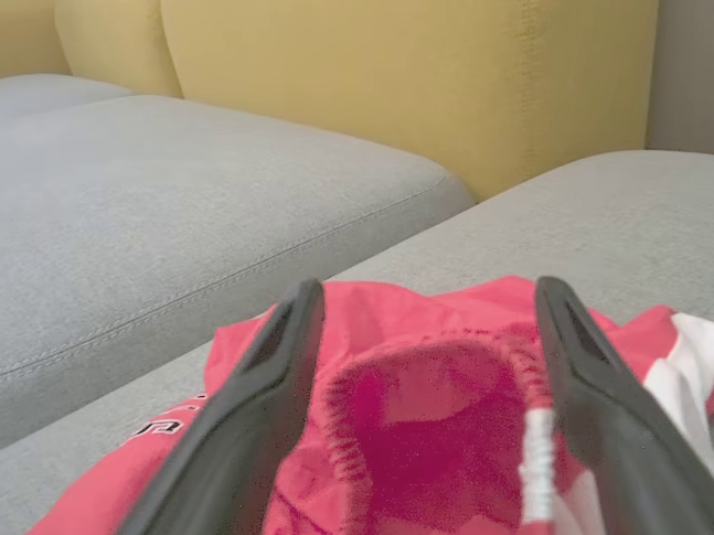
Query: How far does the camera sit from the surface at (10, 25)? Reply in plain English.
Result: Approximately 220.8 cm.
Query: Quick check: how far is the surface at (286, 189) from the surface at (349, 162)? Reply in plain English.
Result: That's roughly 10.5 cm.
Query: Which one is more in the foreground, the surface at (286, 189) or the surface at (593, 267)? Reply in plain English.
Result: The surface at (593, 267) is closer to the camera.
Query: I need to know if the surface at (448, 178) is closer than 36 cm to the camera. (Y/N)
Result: N
